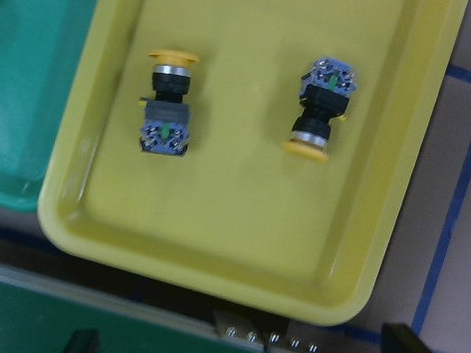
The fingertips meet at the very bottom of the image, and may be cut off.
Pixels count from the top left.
the yellow cap at column 166, row 57 left-right relation to gripper: left
Vertical gripper aim correction toward the yellow cap at column 166, row 57 (wrist cam): up
jaw tips to the yellow cap at column 166, row 57 forward along the gripper's axis: 8 inches
